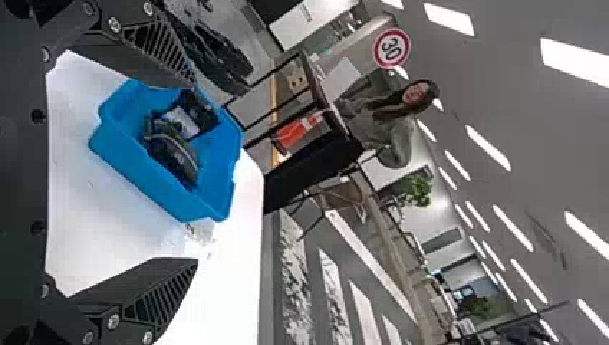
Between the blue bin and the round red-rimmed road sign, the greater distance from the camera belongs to the round red-rimmed road sign.
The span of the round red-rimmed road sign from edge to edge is 0.40 m.
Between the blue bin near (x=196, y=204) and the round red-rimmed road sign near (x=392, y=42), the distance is 3.58 m.
